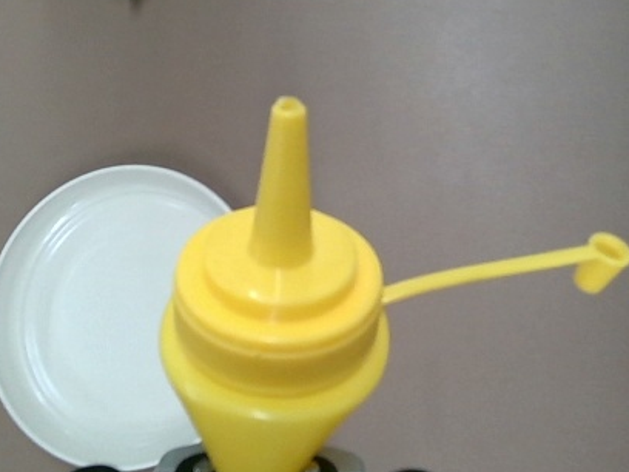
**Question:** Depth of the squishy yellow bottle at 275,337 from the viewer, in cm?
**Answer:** around 9.5 centimetres

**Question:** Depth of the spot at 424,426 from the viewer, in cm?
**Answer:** around 38.1 centimetres

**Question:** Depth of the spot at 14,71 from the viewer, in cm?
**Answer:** around 45.4 centimetres

